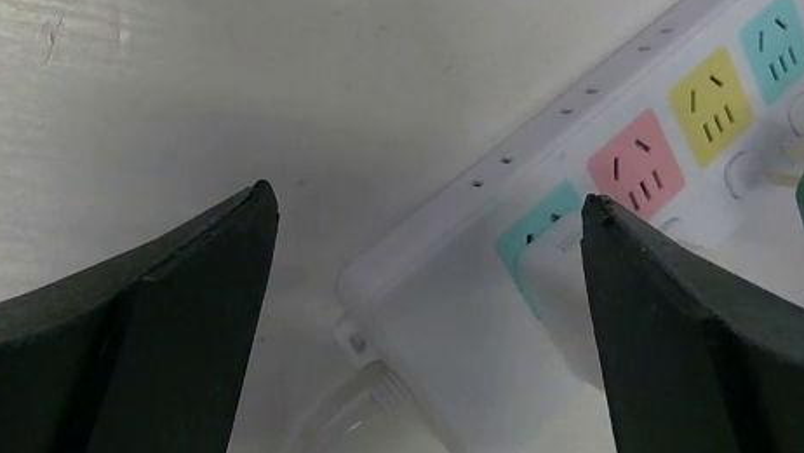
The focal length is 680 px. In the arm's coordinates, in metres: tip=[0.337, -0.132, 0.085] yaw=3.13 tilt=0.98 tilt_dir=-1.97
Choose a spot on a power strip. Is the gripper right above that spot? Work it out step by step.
Power strip: at (674, 129)
Where the gripper would land: (320, 180)
Gap right in the picture ~ 0.118 m
Gap up in the picture ~ 0.016 m
Picture right, in the arm's axes = (cos(yaw), sin(yaw)) = (cos(3.13), sin(3.13)) = (-1.000, 0.012)
Picture up, in the arm's axes = (-sin(yaw), cos(yaw)) = (-0.012, -1.000)
Move = gap right * picture right + gap up * picture up = 0.118 * (-1.000, 0.012) + 0.016 * (-0.012, -1.000) = (-0.118, -0.015) m
New position = tip + move = (0.337, -0.132) + (-0.118, -0.015) = (0.219, -0.147) m
Distance to move = sqrt((-0.118)**2 + (-0.015)**2) = 0.119 m
Lined up (within 0.02 m)? 0.119 >= 0.02, so no
